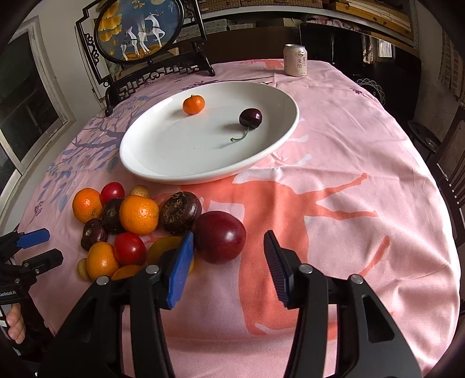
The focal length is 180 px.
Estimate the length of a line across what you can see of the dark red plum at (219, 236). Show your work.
Actual span ≈ 3.8 cm
Edges: (216, 210), (223, 263)
Span in pixels = √((223 - 216)² + (263 - 210)²) = 53 px
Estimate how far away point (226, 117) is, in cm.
25.9
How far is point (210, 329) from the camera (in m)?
0.100
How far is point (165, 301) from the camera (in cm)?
6.2
